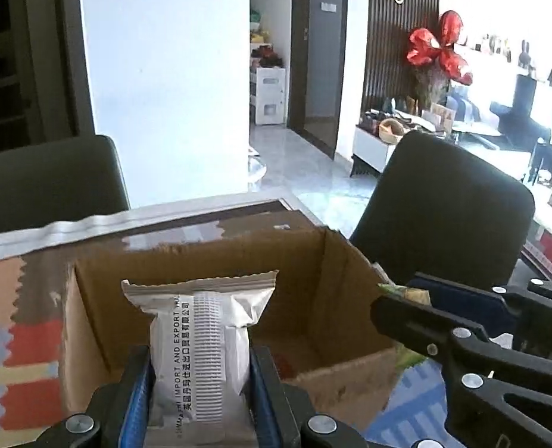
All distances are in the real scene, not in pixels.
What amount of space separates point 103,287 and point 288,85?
3.500 metres

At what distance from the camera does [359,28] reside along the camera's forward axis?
2.269 metres

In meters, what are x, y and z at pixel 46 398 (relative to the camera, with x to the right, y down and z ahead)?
(-0.228, 0.177, 0.288)

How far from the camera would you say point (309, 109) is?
143.91 inches

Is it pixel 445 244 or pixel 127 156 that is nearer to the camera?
pixel 445 244

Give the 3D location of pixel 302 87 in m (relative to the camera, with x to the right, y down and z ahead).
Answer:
(0.304, -1.366, 3.498)

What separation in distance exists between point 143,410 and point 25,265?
51.4 centimetres

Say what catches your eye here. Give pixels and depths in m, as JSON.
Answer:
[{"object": "silver snack packet", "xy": [197, 353], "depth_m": 0.099}, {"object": "open cardboard box", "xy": [330, 288], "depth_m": 0.344}]

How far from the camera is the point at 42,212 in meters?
0.627

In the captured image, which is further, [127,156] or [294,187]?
[294,187]

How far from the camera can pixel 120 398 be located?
0.253ft

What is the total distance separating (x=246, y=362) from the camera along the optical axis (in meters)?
0.101

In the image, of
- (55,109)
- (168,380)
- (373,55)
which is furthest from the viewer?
(373,55)

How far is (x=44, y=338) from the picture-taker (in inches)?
13.93

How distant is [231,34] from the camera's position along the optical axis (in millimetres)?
1225

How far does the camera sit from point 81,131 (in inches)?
45.85

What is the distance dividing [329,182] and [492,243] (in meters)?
1.984

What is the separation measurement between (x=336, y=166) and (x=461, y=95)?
5.415 ft
